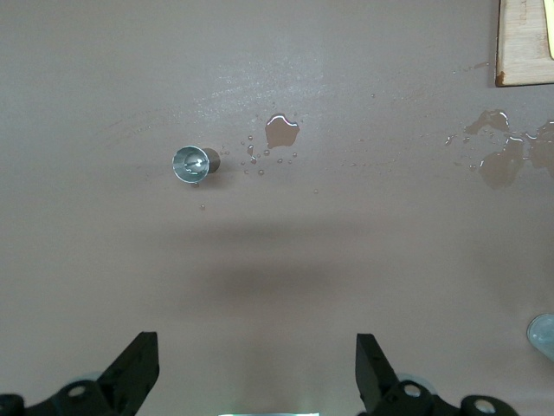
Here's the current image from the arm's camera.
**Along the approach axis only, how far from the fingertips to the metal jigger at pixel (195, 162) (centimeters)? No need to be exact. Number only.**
29

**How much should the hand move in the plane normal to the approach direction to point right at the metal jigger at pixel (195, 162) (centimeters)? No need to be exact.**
left 10, up 10

